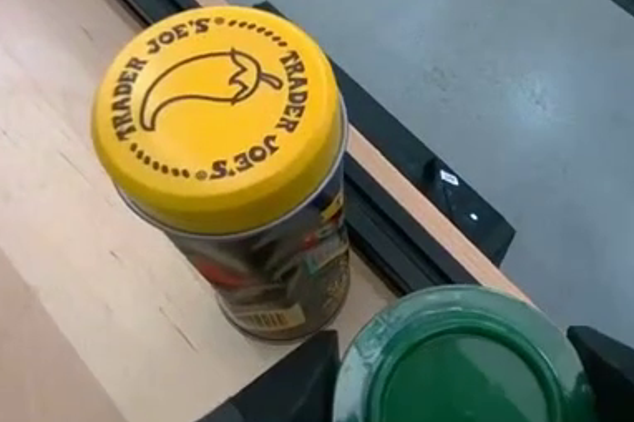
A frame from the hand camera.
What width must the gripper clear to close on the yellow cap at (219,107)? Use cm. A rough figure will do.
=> 5 cm
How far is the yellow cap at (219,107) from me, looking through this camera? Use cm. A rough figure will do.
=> 10 cm
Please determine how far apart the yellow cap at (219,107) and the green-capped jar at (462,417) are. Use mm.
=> 73 mm
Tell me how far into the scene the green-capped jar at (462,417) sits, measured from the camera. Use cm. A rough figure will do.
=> 9 cm
